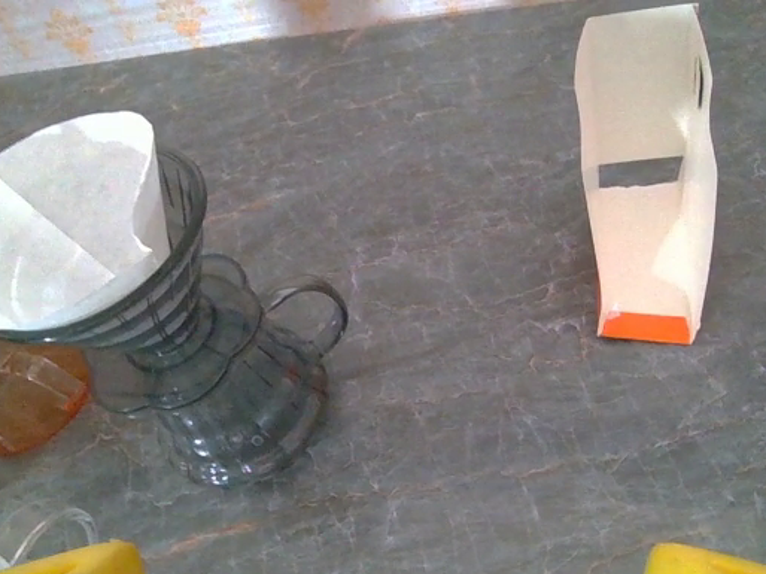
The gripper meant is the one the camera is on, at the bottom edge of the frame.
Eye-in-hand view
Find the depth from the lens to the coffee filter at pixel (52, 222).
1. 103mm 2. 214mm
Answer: 2
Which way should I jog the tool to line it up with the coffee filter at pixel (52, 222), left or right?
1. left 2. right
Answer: 1
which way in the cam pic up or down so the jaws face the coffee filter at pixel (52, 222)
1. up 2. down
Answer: 1
